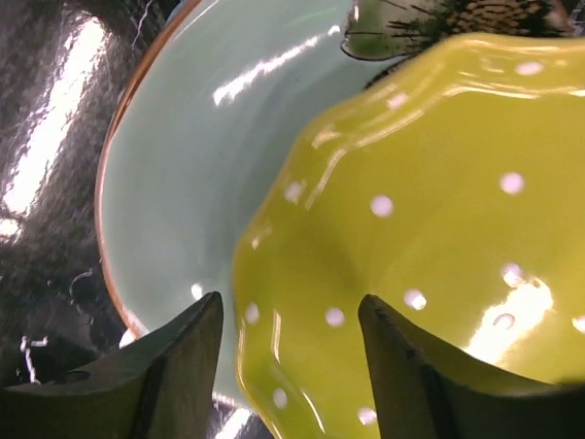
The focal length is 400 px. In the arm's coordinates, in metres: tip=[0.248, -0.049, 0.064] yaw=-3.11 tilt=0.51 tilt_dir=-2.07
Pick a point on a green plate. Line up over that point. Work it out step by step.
Green plate: pixel (457, 193)
Where the gripper would land: (292, 298)
Offset right in the picture ≈ 0.057 m
Offset up in the picture ≈ 0.040 m
Picture right, in the arm's axes = (cos(yaw), sin(yaw)) = (cos(-3.11), sin(-3.11)) = (-1.000, -0.032)
Picture up, in the arm's axes = (-sin(yaw), cos(yaw)) = (0.032, -1.000)
Move = offset right × picture right + offset up × picture up = 0.057 × (-1.000, -0.032) + 0.040 × (0.032, -1.000) = (-0.056, -0.042) m
Goal = tip + move = (0.248, -0.049) + (-0.056, -0.042) = (0.192, -0.091) m
Distance to move = √((-0.056)² + (-0.042)²) = 0.070 m
Lined up to begin with (within 0.02 m)? 0.070 ≥ 0.02, so no
